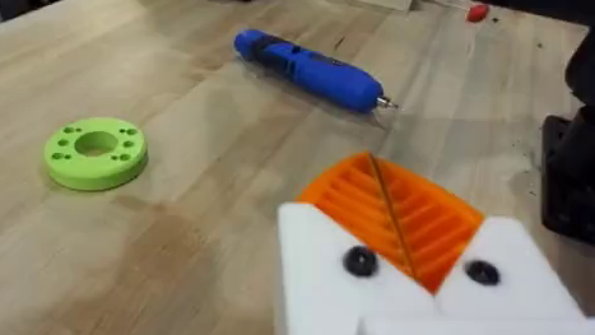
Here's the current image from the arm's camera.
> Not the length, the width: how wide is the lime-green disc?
0.089 metres
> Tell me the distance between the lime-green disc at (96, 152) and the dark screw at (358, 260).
0.356 metres
